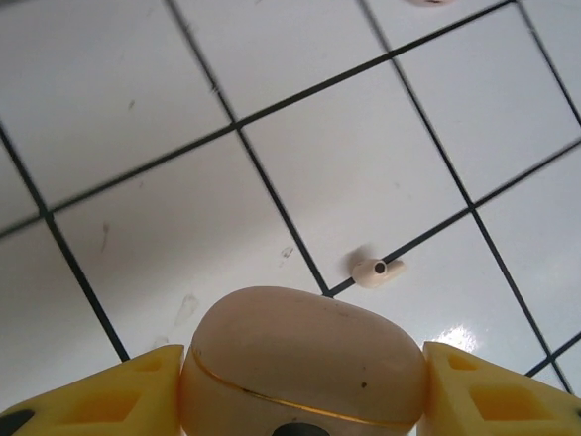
Prompt: The closed charging case located at (304,358) is it farther from camera than the point at (165,31)?
Response: no

Prompt: Based on this photo, what's the distance between the point at (165,31) and the point at (384,372), in cm? No need to be exact.
Response: 20 centimeters

Prompt: distance from camera to the point at (384,372), in cm? No need to be exact.
Response: 7 centimeters

Prompt: How far into the scene is the point at (49,85), counting from the camera, in cm? No need to be exact.
Response: 19 centimeters

Prompt: I need to know if the point at (138,98) is closer than 39 centimeters to the camera.
Response: yes

Prompt: From the viewpoint of this shot, is the point at (453,315) under 30 centimeters away?
Response: yes

Prompt: Of the point at (159,33) and the point at (491,5), is the latter farther from the camera?
Response: yes

